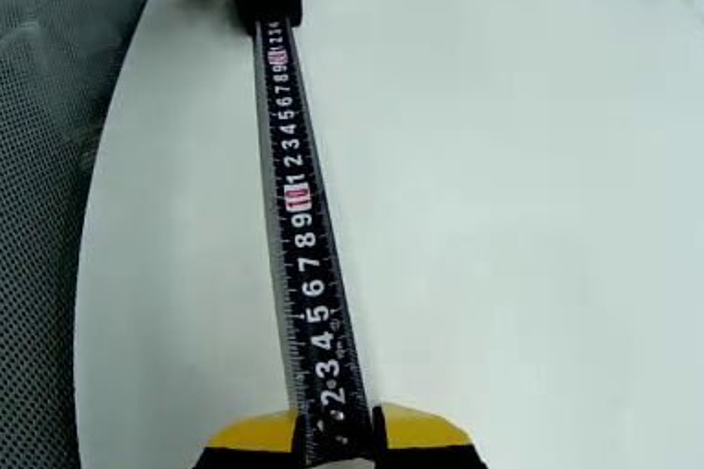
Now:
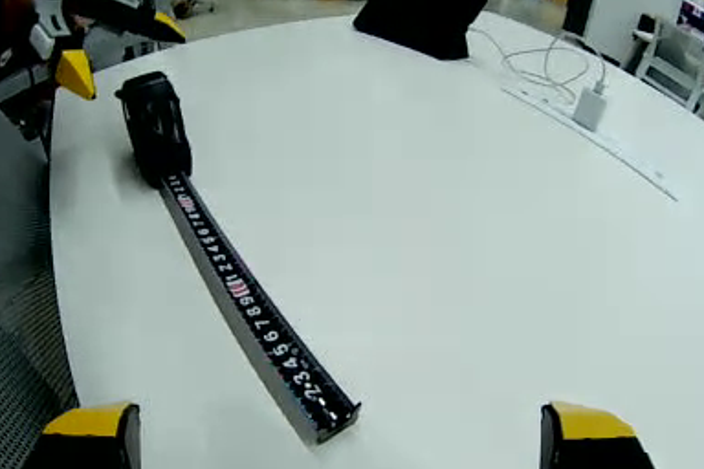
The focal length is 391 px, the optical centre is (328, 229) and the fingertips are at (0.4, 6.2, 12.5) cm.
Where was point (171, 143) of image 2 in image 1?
out of view
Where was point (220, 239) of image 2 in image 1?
[302, 116]
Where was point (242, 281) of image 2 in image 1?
[308, 187]
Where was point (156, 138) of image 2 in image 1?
out of view
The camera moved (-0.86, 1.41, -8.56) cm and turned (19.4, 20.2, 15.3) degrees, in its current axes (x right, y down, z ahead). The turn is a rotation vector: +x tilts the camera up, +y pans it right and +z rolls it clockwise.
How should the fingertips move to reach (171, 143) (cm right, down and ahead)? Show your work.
Match in image 1: out of view, so can't triangulate
Depth by eye ≈ 29.5 cm
Right of the camera ≈ -12.8 cm
Down from the camera ≈ -7.0 cm
From the fingertips = (right, down, depth) - fingertips = (-12.8, -7.0, 29.5) - (0.4, 6.2, 12.5) = (-13.2, -13.2, 17.0) cm
Between the fingers? no
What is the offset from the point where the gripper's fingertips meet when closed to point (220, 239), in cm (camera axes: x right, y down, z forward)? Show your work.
Match in image 1: (302, 116)
Lens distortion: small
Corrected for the turn = (302, 116) rotated by (-19.4, -20.2, -15.3) degrees = (144, 278)
Parallax in x = 144 - 220 = -76 px
Pixels from centre = 144 - 328 = -184 px
Depth = (focal length · move right - pixels from centre · move ahead) / parallax = (391 · (-0.86) - (-184) · (-8.56)) / (-76) = (-336.26 - 1575.04) / (-76) = -1911.3 / (-76) = 25.1 cm
Right of the camera = (x - centre x) · depth / focal length = (220 - 328) · 25.1 / 391 = -6.9 cm
Down from the camera = (y - centre y) · depth / focal length = (239 - 229) · 25.1 / 391 = 0.6 cm
From the fingertips = (right, down, depth) - fingertips = (-6.9, 0.6, 25.1) - (0.4, 6.2, 12.5) = (-7.3, -5.6, 12.6) cm
Between the fingers? no
